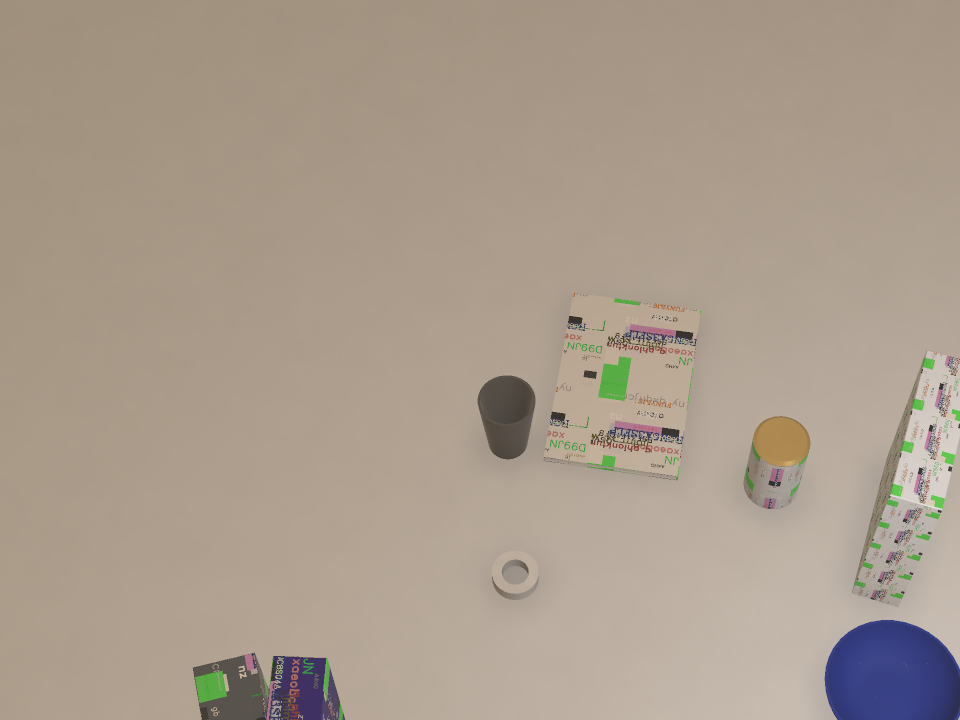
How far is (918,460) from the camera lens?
185.6 centimetres

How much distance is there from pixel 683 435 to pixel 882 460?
24.5cm

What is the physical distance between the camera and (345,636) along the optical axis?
2055 mm

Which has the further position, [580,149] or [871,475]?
[580,149]

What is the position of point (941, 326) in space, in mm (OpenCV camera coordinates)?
(591, -43, 2244)

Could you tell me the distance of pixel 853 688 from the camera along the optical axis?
78.71 inches

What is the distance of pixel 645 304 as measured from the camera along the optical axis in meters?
2.262

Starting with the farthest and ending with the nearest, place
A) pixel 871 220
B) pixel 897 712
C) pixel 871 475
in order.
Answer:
pixel 871 220
pixel 871 475
pixel 897 712

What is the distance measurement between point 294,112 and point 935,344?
928 millimetres

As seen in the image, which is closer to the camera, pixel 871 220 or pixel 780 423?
pixel 780 423

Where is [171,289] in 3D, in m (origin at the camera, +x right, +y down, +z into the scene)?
(-0.407, -0.093, 2.309)

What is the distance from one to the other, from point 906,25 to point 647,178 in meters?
0.462

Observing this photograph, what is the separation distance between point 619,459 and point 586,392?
10.2cm

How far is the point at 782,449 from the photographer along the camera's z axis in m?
2.025

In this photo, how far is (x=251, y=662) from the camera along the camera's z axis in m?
1.854

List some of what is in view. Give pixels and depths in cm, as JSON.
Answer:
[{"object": "book", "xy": [623, 386], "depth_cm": 220.2}, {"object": "cup", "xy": [507, 408], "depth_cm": 215.6}]

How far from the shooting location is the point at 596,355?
222.6cm

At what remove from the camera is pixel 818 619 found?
204.8 cm
